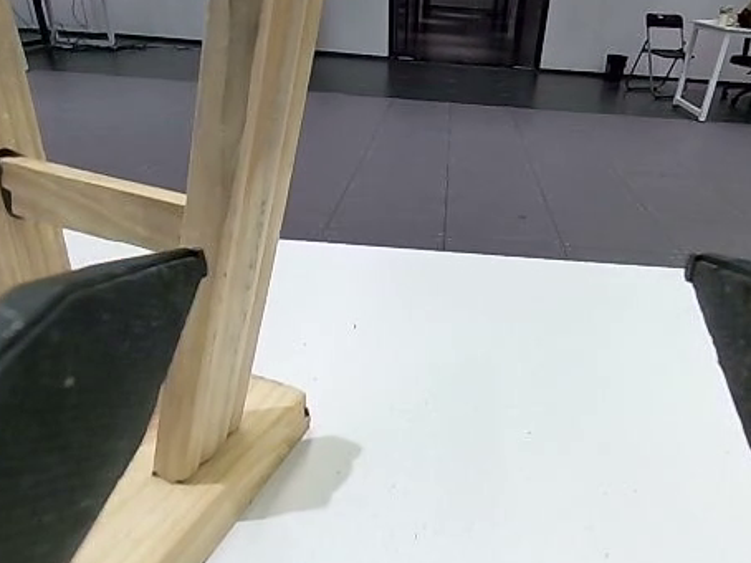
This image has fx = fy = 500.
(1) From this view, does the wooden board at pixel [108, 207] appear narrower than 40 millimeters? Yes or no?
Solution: Yes
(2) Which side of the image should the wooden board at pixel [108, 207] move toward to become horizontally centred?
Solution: Right
